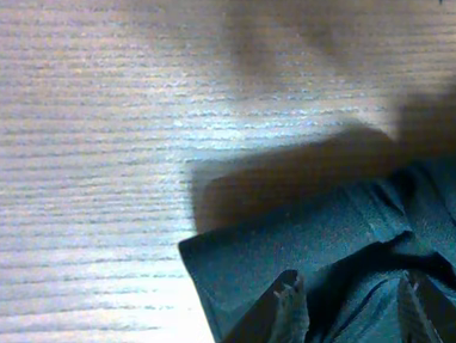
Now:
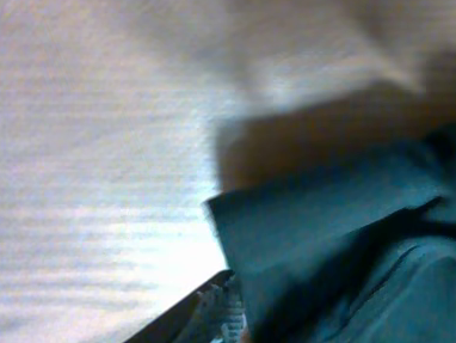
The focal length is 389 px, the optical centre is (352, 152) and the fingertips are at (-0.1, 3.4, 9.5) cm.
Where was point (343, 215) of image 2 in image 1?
[314, 251]
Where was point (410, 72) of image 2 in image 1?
[378, 113]
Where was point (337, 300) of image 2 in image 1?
[311, 336]
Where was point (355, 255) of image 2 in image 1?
[329, 291]
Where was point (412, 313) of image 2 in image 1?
out of view
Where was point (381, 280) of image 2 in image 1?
[352, 314]
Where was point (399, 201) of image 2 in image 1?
[368, 236]
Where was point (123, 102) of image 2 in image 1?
[101, 147]
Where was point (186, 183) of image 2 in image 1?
[162, 225]
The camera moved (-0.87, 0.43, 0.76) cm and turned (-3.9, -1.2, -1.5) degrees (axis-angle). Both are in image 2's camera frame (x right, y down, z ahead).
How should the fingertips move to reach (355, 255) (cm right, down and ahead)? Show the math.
Match in image 1: (329, 291)
Lens distortion: small
With the camera's turn undone = (329, 291) rotated by (3.9, 1.2, 1.5) degrees = (334, 261)
Parallax in x = 334 - 355 = -21 px
Pixels from centre = 334 - 352 = -18 px
Depth = (focal length * move right - pixels from centre * move ahead) / parallax = (389 * (-0.87) - (-18) * 0.76) / (-21) = (-338.43 - (-13.68)) / (-21) = -324.75 / (-21) = 15.5 cm
Right of the camera = (x - centre x) * depth / focal length = (355 - 352) * 15.5 / 389 = 0.1 cm
Down from the camera = (y - centre y) * depth / focal length = (255 - 152) * 15.5 / 389 = 4.1 cm
From the fingertips = (right, down, depth) - fingertips = (0.1, 4.1, 15.5) - (-0.1, 3.4, 9.5) = (0.2, 0.7, 6.0) cm
Between the fingers? no
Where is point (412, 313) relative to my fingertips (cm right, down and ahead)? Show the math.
Match in image 1: out of view, so can't triangulate
Estimated depth ≈ 17.2 cm
Right of the camera = (x - centre x) * depth / focal length = (412 - 352) * 17.2 / 389 = 2.7 cm
Down from the camera = (y - centre y) * depth / focal length = (313 - 152) * 17.2 / 389 = 7.1 cm
From the fingertips = (right, down, depth) - fingertips = (2.7, 7.1, 17.2) - (-0.1, 3.4, 9.5) = (2.8, 3.7, 7.7) cm
Between the fingers? no
